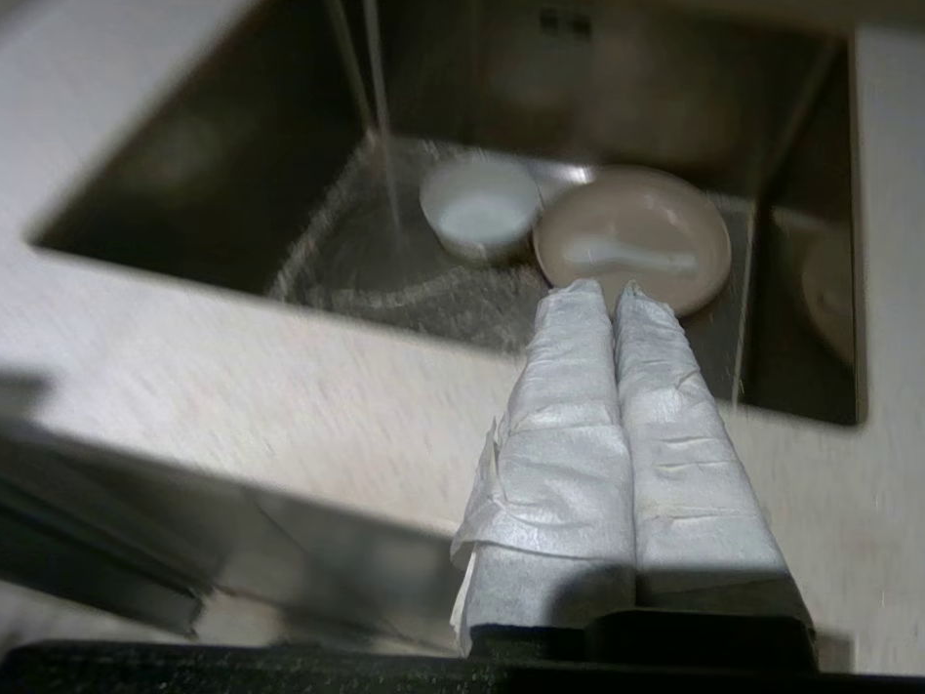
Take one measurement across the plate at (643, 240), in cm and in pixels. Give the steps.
Real span ~ 18.8 cm
Edges: (532, 236), (731, 244)
Span in pixels = sqrt((731 - 532)**2 + (244 - 236)**2) = 199 px
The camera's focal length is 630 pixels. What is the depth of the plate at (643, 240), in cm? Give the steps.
Distance = focal length * real span / span in pixels = 630 * 18.8 / 199 = 59.5 cm
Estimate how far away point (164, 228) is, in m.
0.465
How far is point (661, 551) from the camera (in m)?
0.076
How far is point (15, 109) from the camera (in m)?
0.423
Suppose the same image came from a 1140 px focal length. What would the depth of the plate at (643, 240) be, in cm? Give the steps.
Distance = focal length * real span / span in pixels = 1140 * 18.8 / 199 = 107.7 cm
